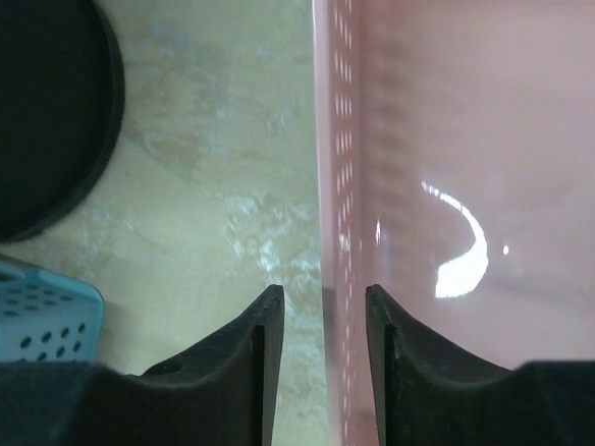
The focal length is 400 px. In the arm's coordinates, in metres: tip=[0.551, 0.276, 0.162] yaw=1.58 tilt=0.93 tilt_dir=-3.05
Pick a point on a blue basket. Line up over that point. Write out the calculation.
Blue basket: pixel (48, 313)
Going straight down, the gripper lands at: (332, 287)
Offset right in the picture ≈ -0.201 m
Offset up in the picture ≈ -0.022 m
Picture right, in the arm's axes = (cos(yaw), sin(yaw)) = (cos(1.58), sin(1.58)) = (-0.009, 1.000)
Picture up, in the arm's axes = (-sin(yaw), cos(yaw)) = (-1.000, -0.009)
Move = offset right × picture right + offset up × picture up = -0.201 × (-0.009, 1.000) + (-0.022) × (-1.000, -0.009) = (0.024, -0.201) m
Goal = tip + move = (0.551, 0.276) + (0.024, -0.201) = (0.575, 0.075) m
Distance to move = √(0.024² + (-0.201)²) = 0.202 m
Lined up to begin with (within 0.02 m)? 0.202 ≥ 0.02, so no
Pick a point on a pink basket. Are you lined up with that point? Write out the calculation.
Pink basket: pixel (482, 122)
Going straight down, the gripper lands at: (332, 287)
Offset right in the picture ≈ 0.093 m
Offset up in the picture ≈ 0.107 m
Picture right, in the arm's axes = (cos(yaw), sin(yaw)) = (cos(1.58), sin(1.58)) = (-0.009, 1.000)
Picture up, in the arm's axes = (-sin(yaw), cos(yaw)) = (-1.000, -0.009)
Move = offset right × picture right + offset up × picture up = 0.093 × (-0.009, 1.000) + 0.107 × (-1.000, -0.009) = (-0.108, 0.092) m
Goal = tip + move = (0.551, 0.276) + (-0.108, 0.092) = (0.443, 0.368) m
Distance to move = √((-0.108)² + 0.092²) = 0.142 m
Lined up (within 0.02 m)? 0.142 ≥ 0.02, so no
